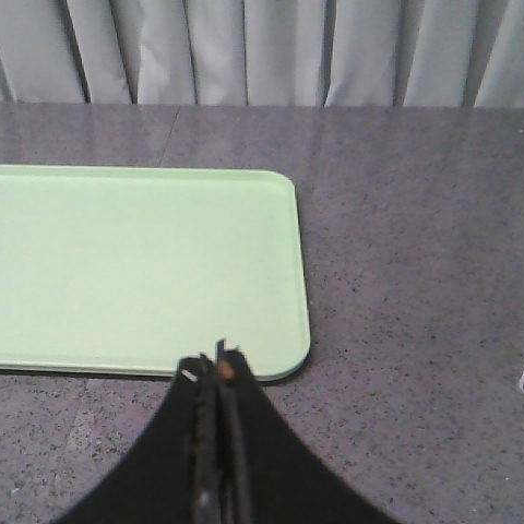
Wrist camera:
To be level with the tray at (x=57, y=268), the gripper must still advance 311 millimetres.
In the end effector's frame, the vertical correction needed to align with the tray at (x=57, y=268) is 99 millimetres down.
